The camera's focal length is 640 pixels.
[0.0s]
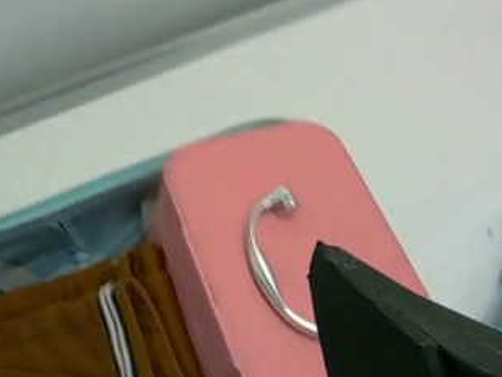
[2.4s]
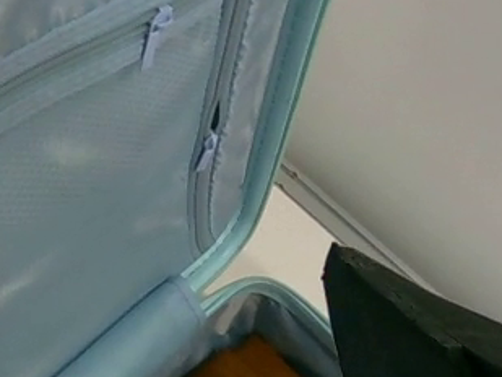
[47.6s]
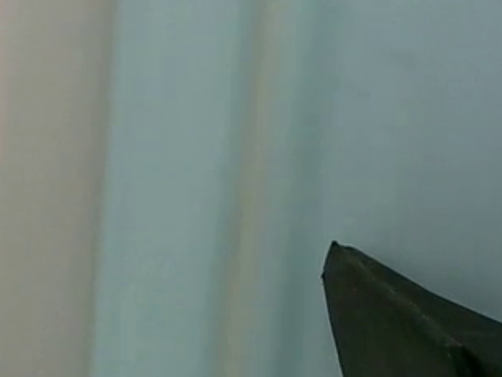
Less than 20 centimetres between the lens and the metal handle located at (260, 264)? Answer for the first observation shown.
No.

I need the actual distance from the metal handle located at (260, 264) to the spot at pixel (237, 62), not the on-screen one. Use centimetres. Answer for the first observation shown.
35 centimetres.

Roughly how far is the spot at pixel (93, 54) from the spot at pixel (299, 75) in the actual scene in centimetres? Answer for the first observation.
23 centimetres.

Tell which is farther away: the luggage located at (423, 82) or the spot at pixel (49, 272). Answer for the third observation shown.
The spot at pixel (49, 272).

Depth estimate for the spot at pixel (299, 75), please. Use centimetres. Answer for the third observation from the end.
64 centimetres.

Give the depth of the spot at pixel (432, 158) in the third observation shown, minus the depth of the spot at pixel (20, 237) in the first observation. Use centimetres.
-32 centimetres.

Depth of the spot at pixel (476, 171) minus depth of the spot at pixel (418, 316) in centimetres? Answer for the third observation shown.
3 centimetres.

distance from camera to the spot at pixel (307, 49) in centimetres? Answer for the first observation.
65 centimetres.

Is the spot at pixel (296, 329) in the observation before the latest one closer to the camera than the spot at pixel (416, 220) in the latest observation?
No.

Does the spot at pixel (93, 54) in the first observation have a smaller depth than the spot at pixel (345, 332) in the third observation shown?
No.

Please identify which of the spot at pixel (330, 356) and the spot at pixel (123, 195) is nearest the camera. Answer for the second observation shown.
The spot at pixel (123, 195).

